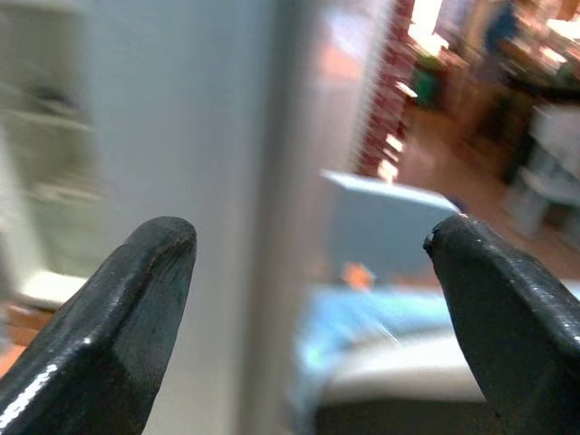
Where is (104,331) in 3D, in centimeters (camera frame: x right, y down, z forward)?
(-3.0, 1.9, 5.8)

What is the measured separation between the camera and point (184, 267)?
0.089 m

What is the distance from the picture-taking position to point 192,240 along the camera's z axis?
0.305 ft

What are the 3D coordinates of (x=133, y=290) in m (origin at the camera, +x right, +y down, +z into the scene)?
(-0.028, 0.014, 0.065)

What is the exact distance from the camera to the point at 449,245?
91 mm

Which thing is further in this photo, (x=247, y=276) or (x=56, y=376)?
(x=247, y=276)

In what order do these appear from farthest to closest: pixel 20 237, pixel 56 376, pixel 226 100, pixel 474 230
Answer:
pixel 20 237, pixel 226 100, pixel 474 230, pixel 56 376

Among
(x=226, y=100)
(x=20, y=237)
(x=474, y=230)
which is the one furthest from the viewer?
(x=20, y=237)

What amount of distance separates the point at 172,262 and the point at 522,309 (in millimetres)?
70

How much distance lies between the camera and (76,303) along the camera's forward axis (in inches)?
2.45

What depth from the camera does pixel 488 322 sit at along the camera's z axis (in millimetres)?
75

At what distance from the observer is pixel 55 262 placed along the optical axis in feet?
2.928

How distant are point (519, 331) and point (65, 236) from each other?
0.994 m

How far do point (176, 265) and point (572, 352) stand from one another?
2.98 inches

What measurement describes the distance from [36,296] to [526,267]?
3.374 feet

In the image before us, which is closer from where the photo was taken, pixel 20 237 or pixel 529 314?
pixel 529 314

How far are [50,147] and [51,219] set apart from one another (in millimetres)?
172

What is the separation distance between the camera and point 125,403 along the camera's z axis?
0.063 metres

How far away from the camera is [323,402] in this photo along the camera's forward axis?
10.03 inches

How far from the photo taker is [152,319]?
0.233 ft

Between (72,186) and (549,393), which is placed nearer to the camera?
(549,393)

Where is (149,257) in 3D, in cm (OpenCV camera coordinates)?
(-2.9, 0.9, 7.3)

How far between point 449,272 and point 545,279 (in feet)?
0.082
